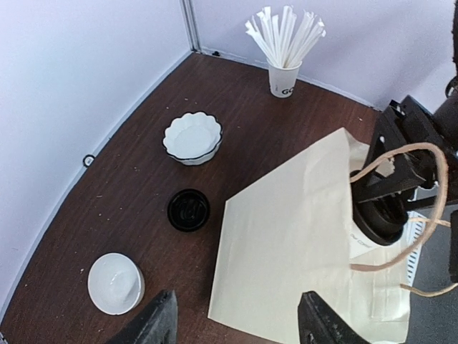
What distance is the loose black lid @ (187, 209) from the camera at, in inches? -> 19.2 in
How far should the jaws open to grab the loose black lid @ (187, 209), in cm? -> 9.0 cm
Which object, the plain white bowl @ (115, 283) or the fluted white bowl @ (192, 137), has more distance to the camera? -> The fluted white bowl
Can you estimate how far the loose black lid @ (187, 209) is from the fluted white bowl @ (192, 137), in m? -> 0.186 m
